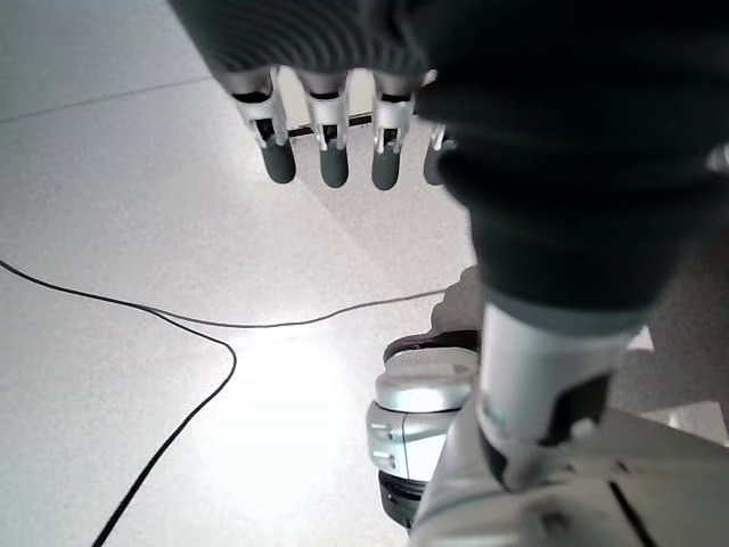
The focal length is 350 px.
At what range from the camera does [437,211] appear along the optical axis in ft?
1.99

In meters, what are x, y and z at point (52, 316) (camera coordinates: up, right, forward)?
(-0.024, -0.560, 0.644)

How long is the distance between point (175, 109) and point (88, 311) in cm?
41.9

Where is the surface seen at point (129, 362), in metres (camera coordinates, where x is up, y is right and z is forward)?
(-0.105, -0.401, 0.614)

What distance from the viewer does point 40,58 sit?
0.75 m

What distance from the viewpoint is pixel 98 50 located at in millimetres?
740

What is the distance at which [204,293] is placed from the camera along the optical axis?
0.62 m

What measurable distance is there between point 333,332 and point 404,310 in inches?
4.99

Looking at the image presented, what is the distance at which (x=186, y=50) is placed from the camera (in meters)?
0.71

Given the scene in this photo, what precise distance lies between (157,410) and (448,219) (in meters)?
0.59

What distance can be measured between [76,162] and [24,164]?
0.12m

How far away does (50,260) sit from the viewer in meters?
0.67

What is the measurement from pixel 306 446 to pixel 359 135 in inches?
21.61

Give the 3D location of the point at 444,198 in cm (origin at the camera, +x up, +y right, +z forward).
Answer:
(18.1, 14.8, 60.9)

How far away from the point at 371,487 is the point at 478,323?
0.31m

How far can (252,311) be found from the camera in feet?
2.00

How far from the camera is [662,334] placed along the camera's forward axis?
1.781 feet

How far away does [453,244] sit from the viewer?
59.5 cm
